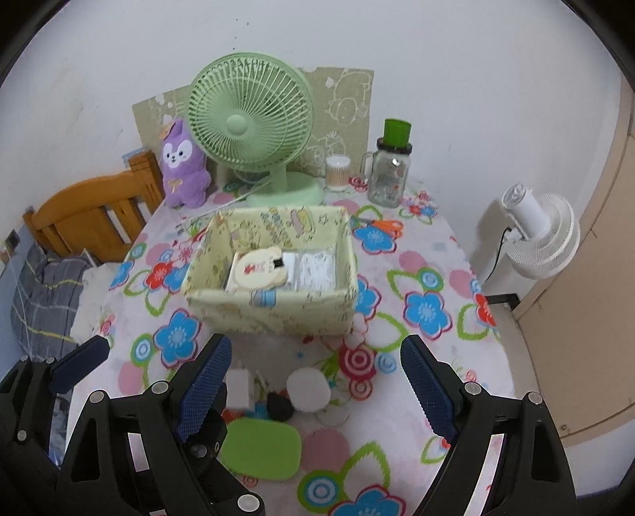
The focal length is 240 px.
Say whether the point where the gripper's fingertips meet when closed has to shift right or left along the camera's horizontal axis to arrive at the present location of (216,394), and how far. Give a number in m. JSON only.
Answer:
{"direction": "left", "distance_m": 0.048}

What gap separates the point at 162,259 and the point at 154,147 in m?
0.343

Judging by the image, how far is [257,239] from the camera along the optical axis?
0.373 metres

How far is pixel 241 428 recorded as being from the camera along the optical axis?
0.228 meters

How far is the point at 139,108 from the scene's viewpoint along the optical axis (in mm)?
392

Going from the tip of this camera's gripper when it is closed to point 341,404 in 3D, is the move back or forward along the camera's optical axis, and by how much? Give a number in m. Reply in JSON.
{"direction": "forward", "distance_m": 0.126}

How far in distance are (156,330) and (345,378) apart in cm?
28.8

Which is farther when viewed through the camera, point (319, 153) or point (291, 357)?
point (319, 153)

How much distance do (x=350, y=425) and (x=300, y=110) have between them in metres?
0.411

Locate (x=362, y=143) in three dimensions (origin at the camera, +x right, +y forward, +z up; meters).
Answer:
(0.113, 0.527, 0.311)

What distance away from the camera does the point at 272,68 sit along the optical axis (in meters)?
0.239

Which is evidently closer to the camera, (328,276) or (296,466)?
(296,466)

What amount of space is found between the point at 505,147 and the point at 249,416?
0.856 m

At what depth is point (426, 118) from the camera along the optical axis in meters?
0.461

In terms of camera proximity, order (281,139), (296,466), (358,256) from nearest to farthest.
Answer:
1. (296,466)
2. (281,139)
3. (358,256)

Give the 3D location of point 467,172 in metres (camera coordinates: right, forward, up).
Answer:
(0.437, 0.565, 0.286)

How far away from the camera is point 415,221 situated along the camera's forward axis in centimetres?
47.2

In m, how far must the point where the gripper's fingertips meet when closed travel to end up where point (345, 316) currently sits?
0.146

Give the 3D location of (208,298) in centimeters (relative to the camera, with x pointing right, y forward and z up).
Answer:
(-11.4, 24.0, -2.8)

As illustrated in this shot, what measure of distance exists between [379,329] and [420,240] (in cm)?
21.2

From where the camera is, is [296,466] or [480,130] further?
[480,130]

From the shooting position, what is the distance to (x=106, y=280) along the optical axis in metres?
0.451

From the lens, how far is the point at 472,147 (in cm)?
50.3

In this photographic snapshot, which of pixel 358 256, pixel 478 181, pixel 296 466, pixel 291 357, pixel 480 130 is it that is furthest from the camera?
pixel 478 181

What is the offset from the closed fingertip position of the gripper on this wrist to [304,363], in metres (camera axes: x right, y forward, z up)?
(-0.014, 0.161, -0.077)

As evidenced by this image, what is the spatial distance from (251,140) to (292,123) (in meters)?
0.066

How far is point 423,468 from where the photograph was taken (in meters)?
0.193
